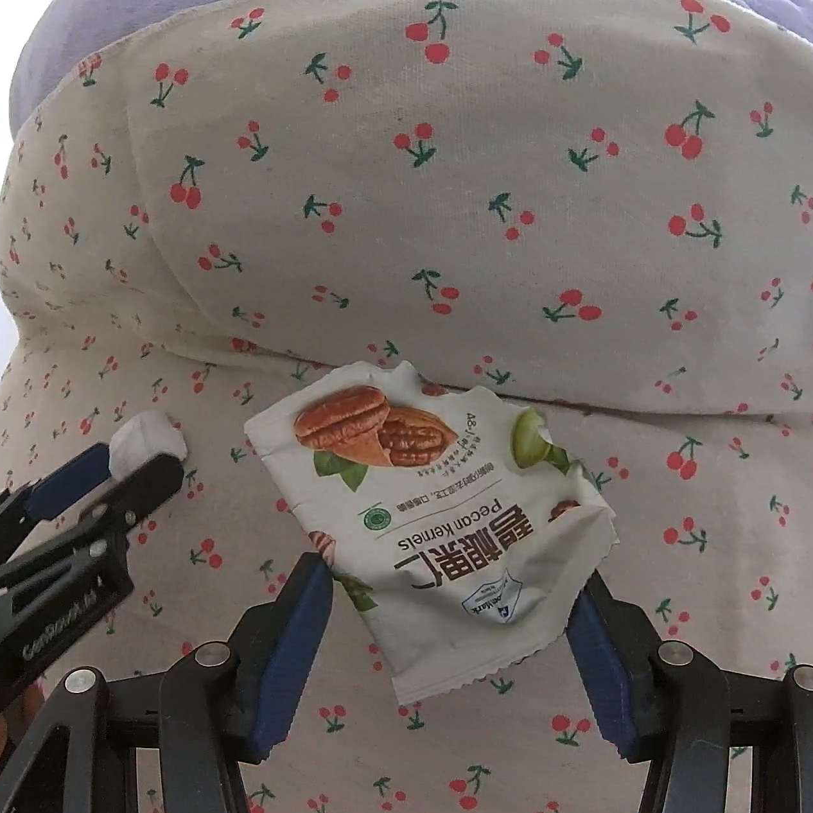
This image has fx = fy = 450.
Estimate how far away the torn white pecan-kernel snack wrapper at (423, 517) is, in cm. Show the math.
Actual size ≈ 6.3 cm
Endpoints: (333, 569), (554, 443)
Size in pixels = √((554 - 333)² + (569 - 443)²) = 254 px
Depth = focal length · actual size / size in pixels = 450 · 6.3 / 254 = 11.2 cm
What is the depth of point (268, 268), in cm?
12.6
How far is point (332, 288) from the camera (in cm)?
13.0
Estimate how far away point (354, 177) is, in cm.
10.2
